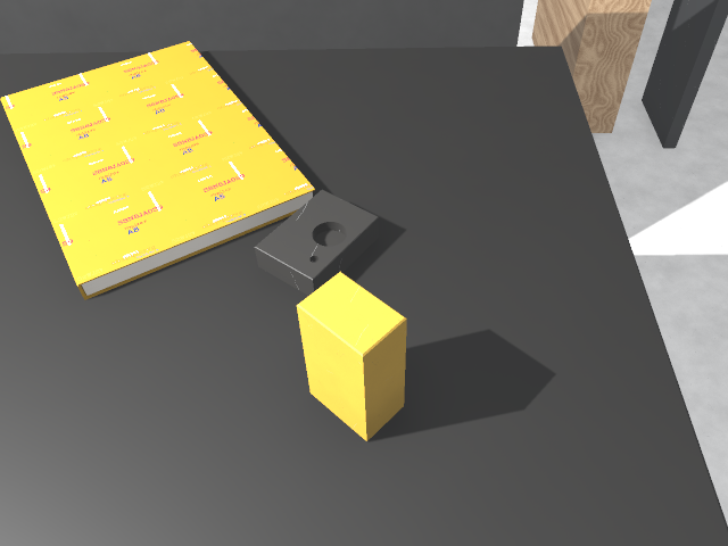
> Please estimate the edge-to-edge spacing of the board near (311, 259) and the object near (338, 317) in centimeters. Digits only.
5
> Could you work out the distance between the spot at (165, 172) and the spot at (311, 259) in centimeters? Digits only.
15
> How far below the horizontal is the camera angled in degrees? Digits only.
48
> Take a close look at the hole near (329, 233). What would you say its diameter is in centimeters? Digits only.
2
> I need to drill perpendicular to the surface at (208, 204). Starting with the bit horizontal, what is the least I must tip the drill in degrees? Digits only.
90
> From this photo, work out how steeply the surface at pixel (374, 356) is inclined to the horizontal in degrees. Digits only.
90
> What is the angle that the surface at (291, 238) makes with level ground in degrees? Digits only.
0
